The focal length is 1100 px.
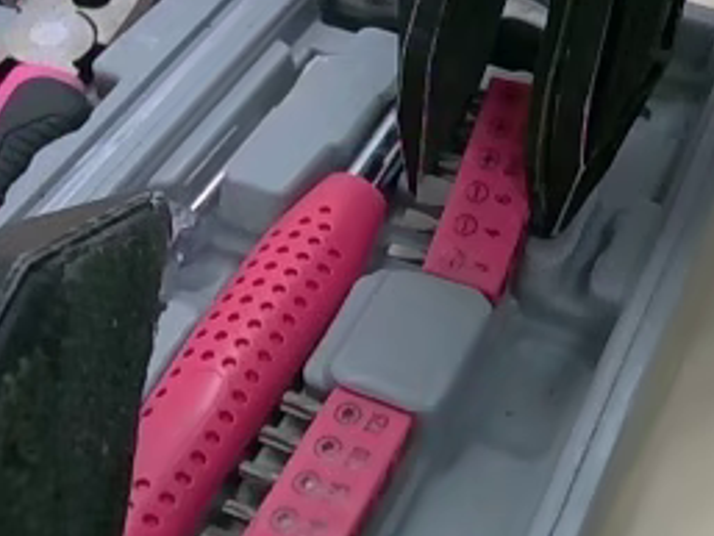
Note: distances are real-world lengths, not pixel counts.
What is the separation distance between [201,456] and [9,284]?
0.126 meters

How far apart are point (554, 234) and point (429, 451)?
0.187 ft

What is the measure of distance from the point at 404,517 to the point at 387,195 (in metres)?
0.078

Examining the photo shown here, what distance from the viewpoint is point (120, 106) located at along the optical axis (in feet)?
0.833

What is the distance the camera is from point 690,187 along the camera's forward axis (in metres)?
0.240

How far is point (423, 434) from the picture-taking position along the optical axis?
20.1 centimetres

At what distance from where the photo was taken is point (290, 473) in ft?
0.625

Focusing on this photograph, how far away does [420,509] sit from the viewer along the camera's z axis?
0.193 m

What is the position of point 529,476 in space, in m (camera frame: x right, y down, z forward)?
(0.031, 0.038, 0.195)

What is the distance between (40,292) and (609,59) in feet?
0.514

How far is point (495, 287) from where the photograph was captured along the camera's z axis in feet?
0.716

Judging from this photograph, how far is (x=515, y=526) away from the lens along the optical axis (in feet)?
0.621

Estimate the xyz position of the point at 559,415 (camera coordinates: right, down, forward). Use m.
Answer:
(0.039, 0.028, 0.206)

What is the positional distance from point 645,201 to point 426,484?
8.9 centimetres

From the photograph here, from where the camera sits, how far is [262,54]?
0.887 feet

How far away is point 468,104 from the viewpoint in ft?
0.791

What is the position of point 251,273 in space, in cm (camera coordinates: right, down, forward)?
(-2.0, 0.1, 22.0)

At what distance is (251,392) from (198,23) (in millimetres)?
114
